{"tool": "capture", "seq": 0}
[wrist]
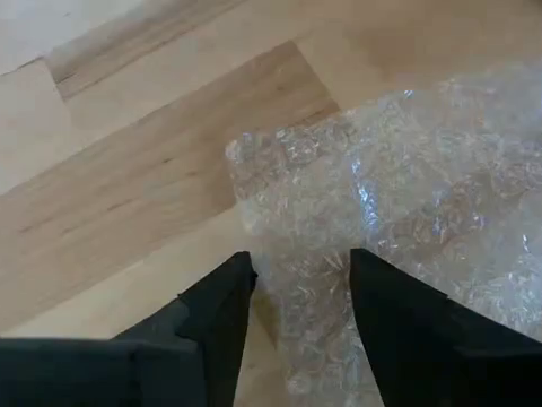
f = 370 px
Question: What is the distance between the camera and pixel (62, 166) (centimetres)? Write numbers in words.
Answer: Eleven centimetres

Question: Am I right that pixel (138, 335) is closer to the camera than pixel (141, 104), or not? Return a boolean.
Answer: True

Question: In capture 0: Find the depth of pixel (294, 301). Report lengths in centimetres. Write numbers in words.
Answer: Eleven centimetres

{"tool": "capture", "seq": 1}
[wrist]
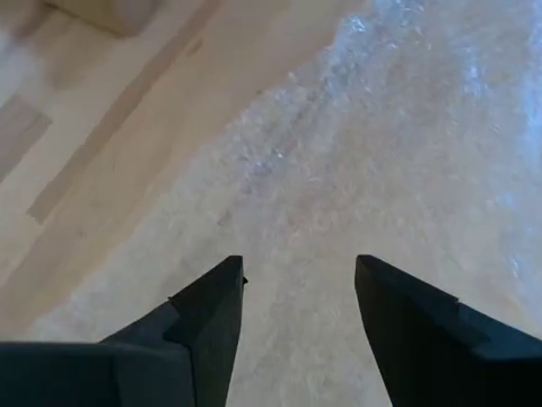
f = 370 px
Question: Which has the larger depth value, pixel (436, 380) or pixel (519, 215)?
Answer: Pixel (519, 215)

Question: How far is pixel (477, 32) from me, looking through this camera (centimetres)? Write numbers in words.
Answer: Twenty-two centimetres

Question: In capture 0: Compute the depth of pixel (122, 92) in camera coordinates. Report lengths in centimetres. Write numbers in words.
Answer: Eleven centimetres

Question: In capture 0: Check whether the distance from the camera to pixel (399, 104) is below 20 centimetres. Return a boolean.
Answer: True

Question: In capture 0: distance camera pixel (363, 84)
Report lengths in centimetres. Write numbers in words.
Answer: Eleven centimetres

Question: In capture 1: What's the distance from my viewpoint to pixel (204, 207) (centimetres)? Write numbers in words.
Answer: Twenty centimetres

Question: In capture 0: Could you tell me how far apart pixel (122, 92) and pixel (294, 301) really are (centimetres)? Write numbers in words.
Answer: Eight centimetres

